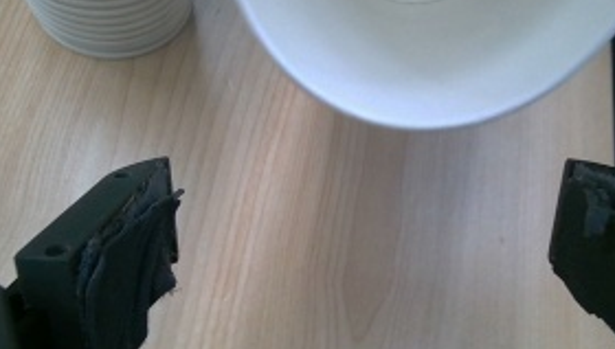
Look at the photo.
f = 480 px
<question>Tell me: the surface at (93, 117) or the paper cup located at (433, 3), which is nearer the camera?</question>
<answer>The paper cup located at (433, 3)</answer>
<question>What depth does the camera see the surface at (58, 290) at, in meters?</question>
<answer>0.067 m</answer>
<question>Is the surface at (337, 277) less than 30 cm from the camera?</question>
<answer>Yes</answer>
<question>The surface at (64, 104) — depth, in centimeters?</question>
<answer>21.0 cm</answer>
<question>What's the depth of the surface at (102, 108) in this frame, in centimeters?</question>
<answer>21.2 cm</answer>
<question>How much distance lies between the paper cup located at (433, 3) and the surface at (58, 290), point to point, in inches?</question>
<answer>4.5 in</answer>
